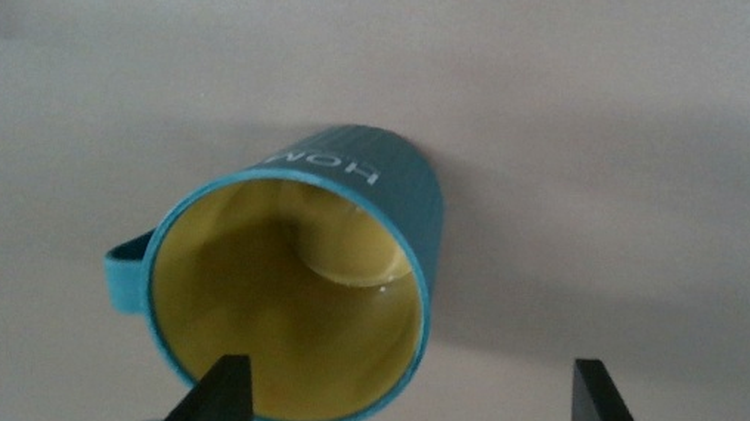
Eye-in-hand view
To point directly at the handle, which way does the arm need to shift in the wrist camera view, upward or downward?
Up.
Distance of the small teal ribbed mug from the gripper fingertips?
0.105m.
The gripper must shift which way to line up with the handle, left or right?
Left.
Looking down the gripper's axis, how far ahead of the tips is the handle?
0.018m.
